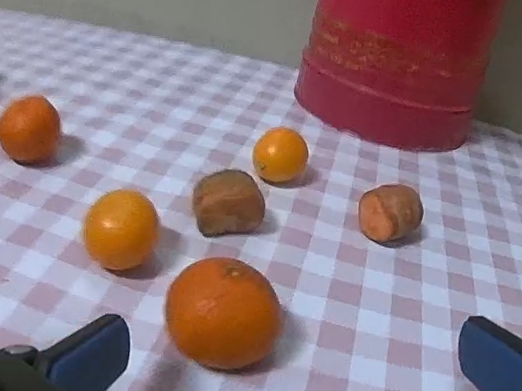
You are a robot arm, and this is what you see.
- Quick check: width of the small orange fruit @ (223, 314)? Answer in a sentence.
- A grasp on the small orange fruit @ (223, 314) requires a jaw opening of about 0.041 m.
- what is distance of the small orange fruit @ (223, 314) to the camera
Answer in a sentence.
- Measured from the camera, the small orange fruit @ (223, 314) is 0.167 m away.
